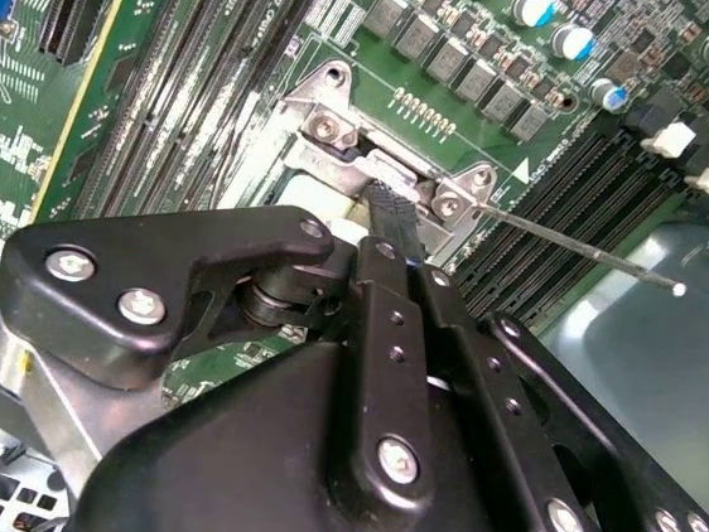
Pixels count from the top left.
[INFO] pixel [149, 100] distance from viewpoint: 5.6 inches
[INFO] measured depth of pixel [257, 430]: 2.6 inches
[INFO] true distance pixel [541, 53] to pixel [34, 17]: 5.5 inches
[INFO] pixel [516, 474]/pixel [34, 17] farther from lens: pixel [34, 17]
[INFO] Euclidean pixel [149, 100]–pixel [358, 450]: 4.8 inches
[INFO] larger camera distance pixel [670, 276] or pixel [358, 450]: pixel [670, 276]
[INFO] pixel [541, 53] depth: 5.5 inches
